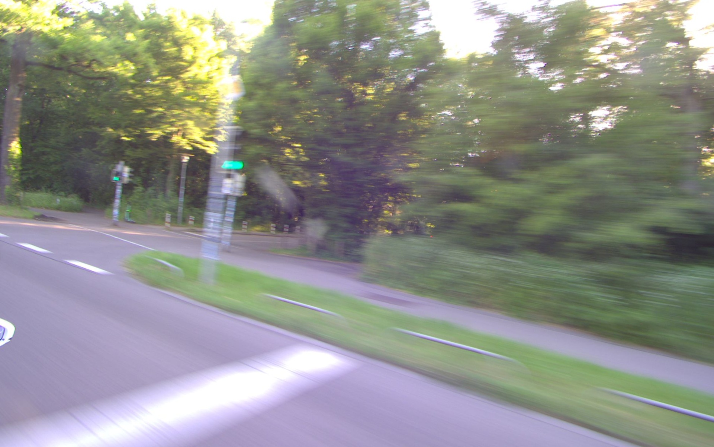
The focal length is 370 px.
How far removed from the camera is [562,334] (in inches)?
279

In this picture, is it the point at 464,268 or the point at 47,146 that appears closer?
the point at 464,268

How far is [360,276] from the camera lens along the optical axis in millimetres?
11518

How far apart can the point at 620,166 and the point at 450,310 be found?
16.5 ft

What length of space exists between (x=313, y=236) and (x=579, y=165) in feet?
37.5

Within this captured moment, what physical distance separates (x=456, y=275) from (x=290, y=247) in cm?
1314

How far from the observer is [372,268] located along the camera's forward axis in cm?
1113

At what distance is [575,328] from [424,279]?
339 centimetres

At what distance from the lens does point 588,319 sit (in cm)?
740

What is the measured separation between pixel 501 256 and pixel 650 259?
3443 mm

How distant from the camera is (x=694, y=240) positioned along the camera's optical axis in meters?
8.89

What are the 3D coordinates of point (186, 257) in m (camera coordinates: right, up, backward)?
(-5.15, -0.70, -10.98)

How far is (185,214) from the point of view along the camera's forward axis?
24500 mm

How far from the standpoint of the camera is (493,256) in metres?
9.21

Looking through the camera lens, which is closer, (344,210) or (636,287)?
(636,287)

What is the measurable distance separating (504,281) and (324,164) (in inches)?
393

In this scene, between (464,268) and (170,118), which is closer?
(464,268)

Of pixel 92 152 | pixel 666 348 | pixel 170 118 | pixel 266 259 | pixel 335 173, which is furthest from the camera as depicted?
pixel 92 152

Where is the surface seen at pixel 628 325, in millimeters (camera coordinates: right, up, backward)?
(5112, -1667, -6954)

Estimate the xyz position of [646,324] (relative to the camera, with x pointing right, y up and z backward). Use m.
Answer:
(5.34, -1.62, -6.80)

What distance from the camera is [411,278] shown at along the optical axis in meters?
9.64

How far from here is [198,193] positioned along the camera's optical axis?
38.9m

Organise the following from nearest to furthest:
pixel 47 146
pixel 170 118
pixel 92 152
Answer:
pixel 170 118 < pixel 47 146 < pixel 92 152
